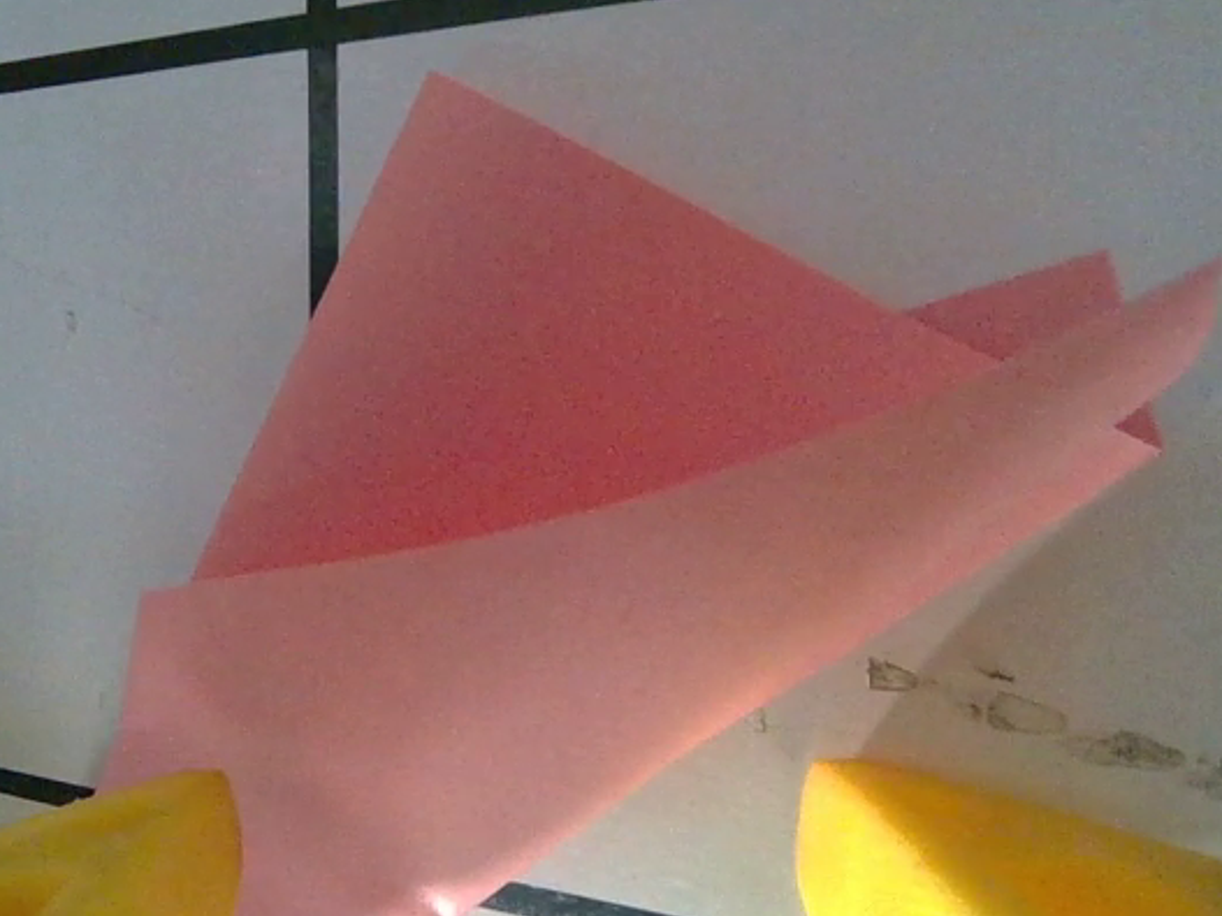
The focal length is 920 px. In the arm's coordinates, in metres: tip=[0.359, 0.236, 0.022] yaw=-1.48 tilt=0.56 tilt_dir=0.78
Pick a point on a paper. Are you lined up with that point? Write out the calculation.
Paper: pixel (594, 471)
Spot straight below the gripper: (545, 780)
Offset right in the image ≈ 0.006 m
Offset up in the image ≈ 0.034 m
Image right, in the arm's axes = (cos(yaw), sin(yaw)) = (cos(-1.48), sin(-1.48)) = (0.091, -0.996)
Image up, in the arm's axes = (-sin(yaw), cos(yaw)) = (0.996, 0.091)
Move = offset right · image right + offset up · image up = 0.006 · (0.091, -0.996) + 0.034 · (0.996, 0.091) = (0.034, -0.003) m
New position = tip + move = (0.359, 0.236) + (0.034, -0.003) = (0.393, 0.233) m
Length of the move = √(0.034² + (-0.003)²) = 0.034 m
Lined up (within 0.02 m)? 0.034 ≥ 0.02, so no
